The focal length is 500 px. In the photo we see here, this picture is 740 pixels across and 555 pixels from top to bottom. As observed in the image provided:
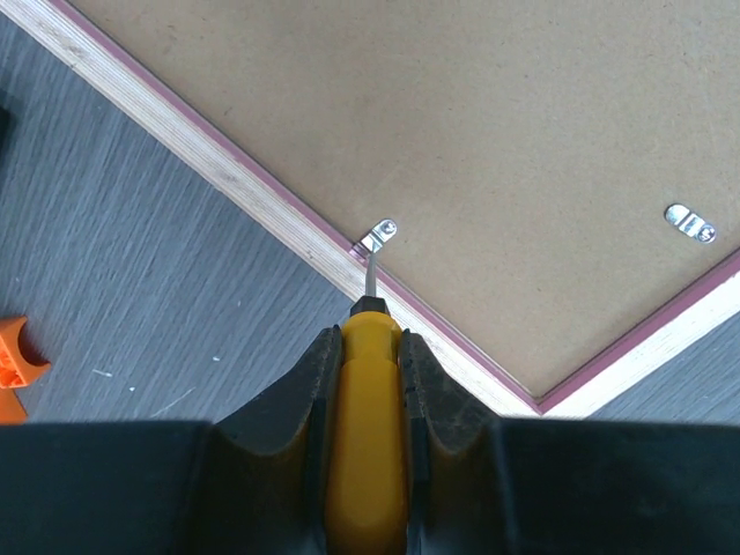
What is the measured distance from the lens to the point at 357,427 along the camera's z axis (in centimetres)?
9.4

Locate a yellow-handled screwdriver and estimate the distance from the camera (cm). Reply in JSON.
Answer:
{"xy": [367, 439], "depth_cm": 9.1}

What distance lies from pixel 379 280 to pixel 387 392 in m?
0.12

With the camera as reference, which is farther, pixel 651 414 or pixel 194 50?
pixel 651 414

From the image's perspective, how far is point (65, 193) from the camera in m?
0.23

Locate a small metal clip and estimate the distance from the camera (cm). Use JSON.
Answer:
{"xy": [382, 235], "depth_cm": 22.0}

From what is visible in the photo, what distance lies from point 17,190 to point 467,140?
0.21 metres

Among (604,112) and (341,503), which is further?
(604,112)

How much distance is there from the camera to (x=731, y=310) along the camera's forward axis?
0.654 ft

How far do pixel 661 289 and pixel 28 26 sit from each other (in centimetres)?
27.2

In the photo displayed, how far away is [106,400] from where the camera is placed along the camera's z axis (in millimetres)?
280

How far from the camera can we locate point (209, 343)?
256 millimetres

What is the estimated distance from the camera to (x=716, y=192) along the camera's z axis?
0.19 meters

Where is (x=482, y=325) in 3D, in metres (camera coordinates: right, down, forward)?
(0.053, 0.023, 0.234)

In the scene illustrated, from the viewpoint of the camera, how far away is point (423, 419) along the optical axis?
80mm

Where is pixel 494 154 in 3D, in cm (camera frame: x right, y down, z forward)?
(4.9, -4.9, 19.8)

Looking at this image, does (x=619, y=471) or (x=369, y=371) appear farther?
(x=369, y=371)

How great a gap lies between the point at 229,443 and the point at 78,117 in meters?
0.22

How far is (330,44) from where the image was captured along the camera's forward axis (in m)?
0.19
